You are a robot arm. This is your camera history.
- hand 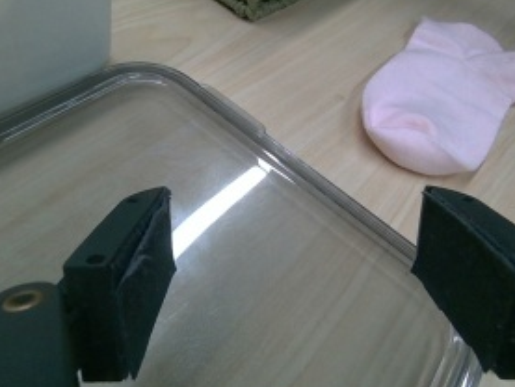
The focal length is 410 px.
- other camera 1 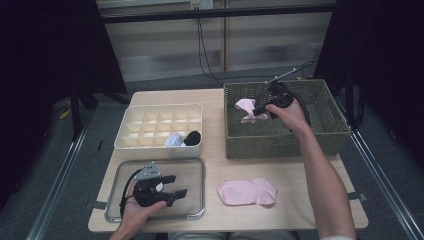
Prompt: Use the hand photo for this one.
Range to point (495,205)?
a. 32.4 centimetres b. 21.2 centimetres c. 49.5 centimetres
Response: b.

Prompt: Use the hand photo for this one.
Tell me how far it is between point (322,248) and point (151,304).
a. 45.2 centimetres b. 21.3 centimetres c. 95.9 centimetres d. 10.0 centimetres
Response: d.

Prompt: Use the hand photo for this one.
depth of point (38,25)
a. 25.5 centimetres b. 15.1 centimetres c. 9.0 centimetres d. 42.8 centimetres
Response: b.

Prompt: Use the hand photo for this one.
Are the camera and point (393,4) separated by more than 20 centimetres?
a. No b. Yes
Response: b.

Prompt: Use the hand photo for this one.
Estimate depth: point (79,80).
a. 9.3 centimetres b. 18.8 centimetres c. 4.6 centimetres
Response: b.

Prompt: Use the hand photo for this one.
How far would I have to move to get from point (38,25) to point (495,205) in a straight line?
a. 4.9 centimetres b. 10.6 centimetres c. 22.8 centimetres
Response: c.

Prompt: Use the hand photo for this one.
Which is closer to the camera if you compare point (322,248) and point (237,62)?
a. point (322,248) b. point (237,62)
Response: a.

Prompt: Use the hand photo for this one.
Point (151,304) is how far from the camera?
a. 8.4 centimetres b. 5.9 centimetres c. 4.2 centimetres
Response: a.

